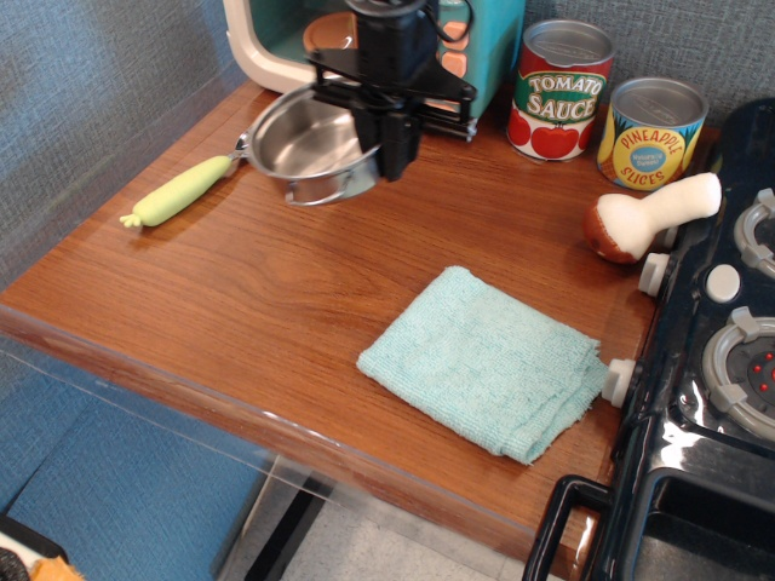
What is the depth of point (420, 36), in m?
0.391
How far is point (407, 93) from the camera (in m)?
0.394
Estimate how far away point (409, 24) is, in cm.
37.4
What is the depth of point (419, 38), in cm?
39.1
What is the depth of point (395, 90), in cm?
39.4
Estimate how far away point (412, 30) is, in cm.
37.9
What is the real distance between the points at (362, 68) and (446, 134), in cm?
5.8
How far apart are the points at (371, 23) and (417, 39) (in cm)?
2.9
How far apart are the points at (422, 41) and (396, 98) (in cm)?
3.6
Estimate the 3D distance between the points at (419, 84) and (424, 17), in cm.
3.4
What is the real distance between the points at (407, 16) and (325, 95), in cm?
8.5
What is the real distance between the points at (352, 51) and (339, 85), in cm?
2.1
